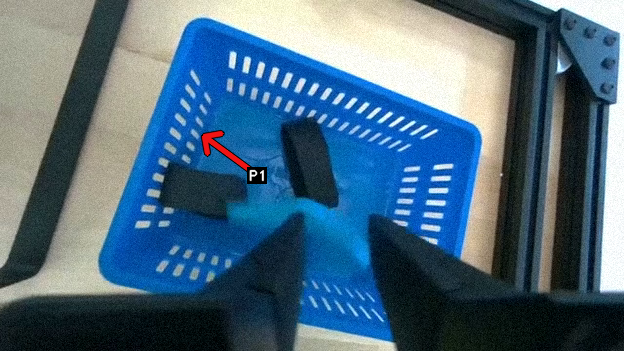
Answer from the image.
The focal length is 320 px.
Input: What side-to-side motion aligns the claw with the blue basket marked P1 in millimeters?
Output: Left 71 mm
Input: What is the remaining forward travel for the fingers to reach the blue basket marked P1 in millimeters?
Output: Approximately 80 mm
